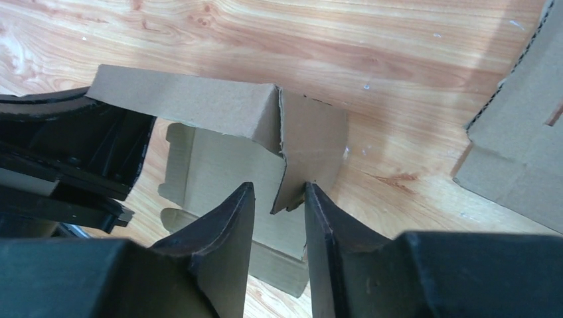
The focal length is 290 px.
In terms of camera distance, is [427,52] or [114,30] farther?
[114,30]

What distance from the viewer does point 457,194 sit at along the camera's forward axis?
0.16m

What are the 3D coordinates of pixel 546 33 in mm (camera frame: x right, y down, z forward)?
(125, -58, 132)

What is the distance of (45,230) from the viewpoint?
0.477 feet

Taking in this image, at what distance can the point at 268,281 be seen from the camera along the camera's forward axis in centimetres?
22.0

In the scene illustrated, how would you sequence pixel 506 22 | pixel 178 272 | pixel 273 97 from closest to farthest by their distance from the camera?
pixel 178 272, pixel 273 97, pixel 506 22

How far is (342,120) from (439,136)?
0.06 m

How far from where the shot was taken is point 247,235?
133 millimetres

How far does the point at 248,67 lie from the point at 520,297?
8.20 inches

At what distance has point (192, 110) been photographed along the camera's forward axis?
13.0 cm

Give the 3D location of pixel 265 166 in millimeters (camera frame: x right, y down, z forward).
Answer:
(-10, 7, 215)

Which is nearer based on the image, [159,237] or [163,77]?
[163,77]

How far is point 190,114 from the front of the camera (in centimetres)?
13.0

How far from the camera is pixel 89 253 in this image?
0.108ft

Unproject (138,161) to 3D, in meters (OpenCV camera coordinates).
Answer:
(-0.094, 0.003, 0.190)

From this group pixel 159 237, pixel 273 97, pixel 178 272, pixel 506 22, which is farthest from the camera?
pixel 159 237

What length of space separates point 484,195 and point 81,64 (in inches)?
15.67

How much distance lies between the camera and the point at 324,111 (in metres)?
0.15

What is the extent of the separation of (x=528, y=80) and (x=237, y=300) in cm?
16.4

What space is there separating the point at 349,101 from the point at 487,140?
7.6 cm

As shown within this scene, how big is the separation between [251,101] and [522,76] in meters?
0.13

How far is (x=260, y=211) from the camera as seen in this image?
219 mm

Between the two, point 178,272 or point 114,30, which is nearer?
point 178,272
